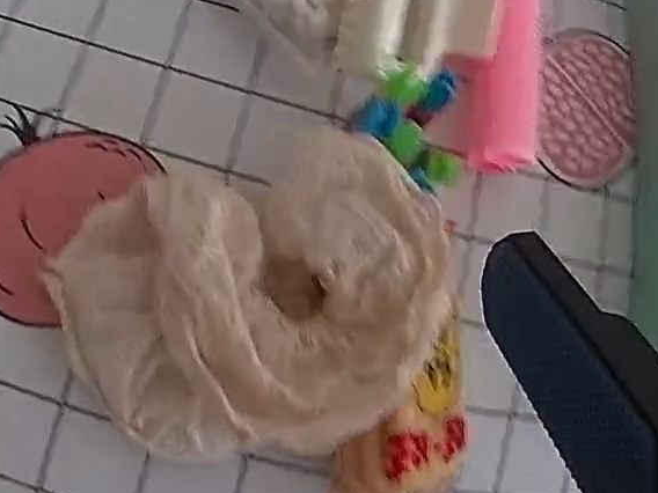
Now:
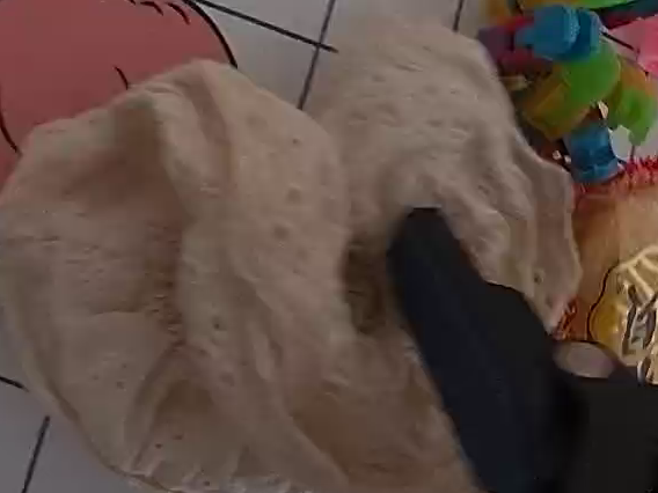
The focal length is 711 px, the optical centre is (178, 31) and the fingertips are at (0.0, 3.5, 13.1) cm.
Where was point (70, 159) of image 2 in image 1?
[108, 221]
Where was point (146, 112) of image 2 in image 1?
[142, 192]
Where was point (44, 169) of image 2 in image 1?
[96, 228]
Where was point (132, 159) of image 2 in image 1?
[137, 220]
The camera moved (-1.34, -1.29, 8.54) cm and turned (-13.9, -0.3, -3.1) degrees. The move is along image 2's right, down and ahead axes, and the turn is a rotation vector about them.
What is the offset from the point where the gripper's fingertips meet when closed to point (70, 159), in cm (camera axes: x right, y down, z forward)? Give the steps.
In image 1: (108, 221)
Lens distortion: too large to triangulate
Depth ≈ 11.6 cm
Right of the camera = (x − centre x) × depth ÷ focal length = (70 − 178) × 11.6 ÷ 711 = -1.8 cm
Down from the camera = (y − centre y) × depth ÷ focal length = (159 − 31) × 11.6 ÷ 711 = 2.1 cm
From the fingertips = (right, down, depth) − fingertips = (-1.8, 2.1, 11.6) − (0.0, 3.5, 13.1) = (-1.8, -1.4, -1.5) cm
Would the fingertips close on that exact spot? maybe
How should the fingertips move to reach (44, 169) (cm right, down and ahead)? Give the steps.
In image 1: (96, 228)
Lens distortion: too large to triangulate
Depth ≈ 11.8 cm
Right of the camera = (x − centre x) × depth ÷ focal length = (44 − 178) × 11.8 ÷ 711 = -2.2 cm
Down from the camera = (y − centre y) × depth ÷ focal length = (169 − 31) × 11.8 ÷ 711 = 2.3 cm
From the fingertips = (right, down, depth) − fingertips = (-2.2, 2.3, 11.8) − (0.0, 3.5, 13.1) = (-2.2, -1.2, -1.3) cm
Would the fingertips close on that exact spot? maybe
